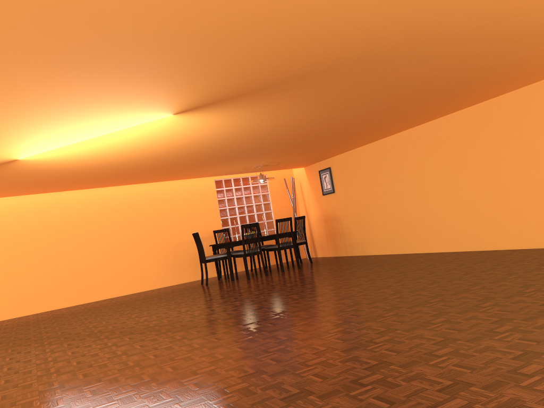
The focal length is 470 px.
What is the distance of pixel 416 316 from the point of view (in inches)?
114

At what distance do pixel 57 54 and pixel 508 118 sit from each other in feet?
15.2

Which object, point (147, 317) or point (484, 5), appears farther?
point (147, 317)

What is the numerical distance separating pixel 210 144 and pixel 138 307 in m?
2.16

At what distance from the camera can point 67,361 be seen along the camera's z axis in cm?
325

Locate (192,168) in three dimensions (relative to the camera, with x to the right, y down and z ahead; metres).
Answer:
(-1.15, -0.51, 6.81)

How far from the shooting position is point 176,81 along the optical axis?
9.99 feet

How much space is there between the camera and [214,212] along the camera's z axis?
845 centimetres

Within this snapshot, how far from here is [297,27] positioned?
2.53m

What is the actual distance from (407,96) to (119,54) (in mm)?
2945

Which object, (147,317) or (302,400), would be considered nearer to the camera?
(302,400)

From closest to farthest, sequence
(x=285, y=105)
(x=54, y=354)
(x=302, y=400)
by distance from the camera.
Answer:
(x=302, y=400), (x=54, y=354), (x=285, y=105)

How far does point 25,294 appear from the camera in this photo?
6936 millimetres

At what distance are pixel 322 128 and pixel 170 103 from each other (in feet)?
7.70

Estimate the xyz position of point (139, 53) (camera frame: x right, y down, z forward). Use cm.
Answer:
(-71, -81, 253)

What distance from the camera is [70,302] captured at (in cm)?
720

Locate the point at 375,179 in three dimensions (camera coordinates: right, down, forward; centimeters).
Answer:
(159, -38, 719)

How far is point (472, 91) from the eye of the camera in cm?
479

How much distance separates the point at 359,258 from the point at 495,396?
566cm

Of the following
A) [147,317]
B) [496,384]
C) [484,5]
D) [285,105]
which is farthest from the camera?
[147,317]

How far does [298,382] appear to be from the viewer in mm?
2030

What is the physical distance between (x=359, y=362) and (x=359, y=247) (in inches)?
223

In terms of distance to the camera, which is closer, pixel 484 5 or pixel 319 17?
pixel 319 17
